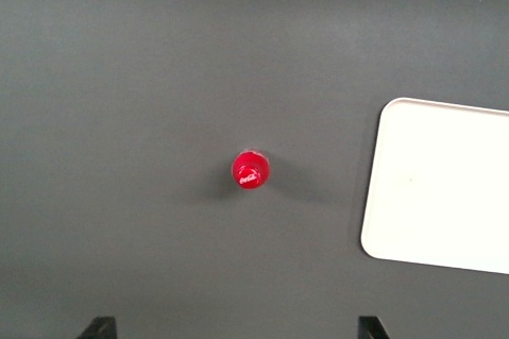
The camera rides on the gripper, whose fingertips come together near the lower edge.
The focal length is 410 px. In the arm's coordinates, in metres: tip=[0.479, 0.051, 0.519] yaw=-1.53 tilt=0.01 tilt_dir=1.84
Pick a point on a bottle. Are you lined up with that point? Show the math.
Bottle: at (250, 171)
Where the gripper would land: (258, 175)
Offset right in the picture: about -0.006 m
Offset up in the picture: about 0.023 m
Picture right, in the arm's axes = (cos(yaw), sin(yaw)) = (cos(-1.53), sin(-1.53)) = (0.041, -0.999)
Picture up, in the arm's axes = (-sin(yaw), cos(yaw)) = (0.999, 0.041)
Move = offset right * picture right + offset up * picture up = -0.006 * (0.041, -0.999) + 0.023 * (0.999, 0.041) = (0.023, 0.007) m
Goal = tip + move = (0.479, 0.051) + (0.023, 0.007) = (0.502, 0.058) m
Length of the move = sqrt(0.023^2 + 0.007^2) = 0.024 m
Lined up (within 0.02 m)? 0.024 >= 0.02, so no
